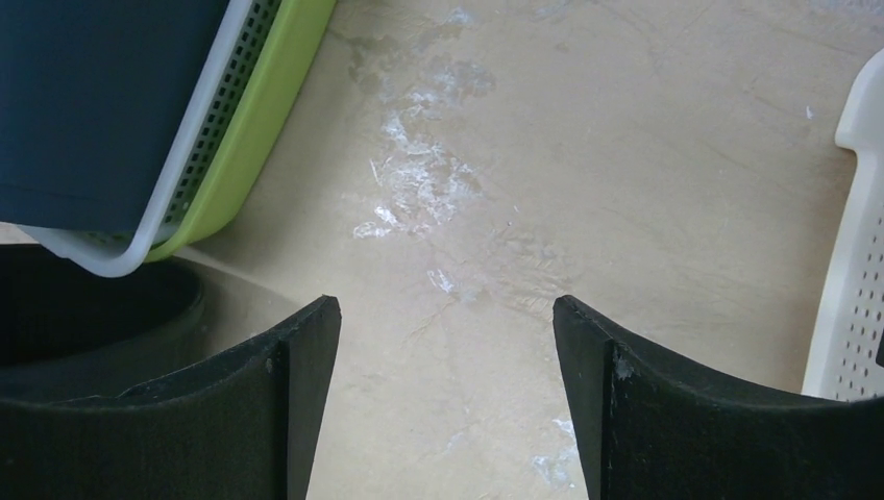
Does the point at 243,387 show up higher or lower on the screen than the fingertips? lower
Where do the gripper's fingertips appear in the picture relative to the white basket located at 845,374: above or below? above
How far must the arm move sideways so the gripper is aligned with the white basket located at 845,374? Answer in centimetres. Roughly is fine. right: 24
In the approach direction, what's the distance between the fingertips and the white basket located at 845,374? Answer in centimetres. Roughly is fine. 3
